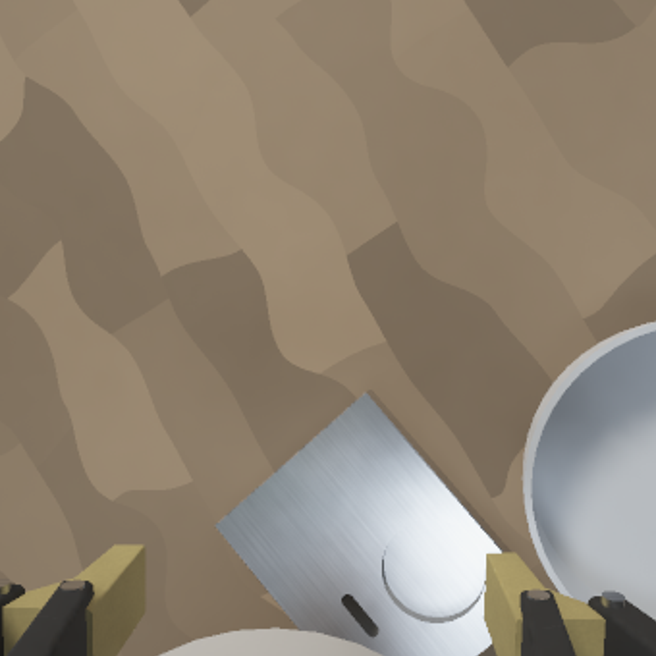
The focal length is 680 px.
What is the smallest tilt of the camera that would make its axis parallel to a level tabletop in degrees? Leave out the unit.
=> 77
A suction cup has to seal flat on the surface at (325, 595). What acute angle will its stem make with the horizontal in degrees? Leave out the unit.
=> 90
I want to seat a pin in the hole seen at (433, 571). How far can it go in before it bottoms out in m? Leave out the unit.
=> 0.005
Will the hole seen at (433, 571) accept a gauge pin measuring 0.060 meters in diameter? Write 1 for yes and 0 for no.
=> 0
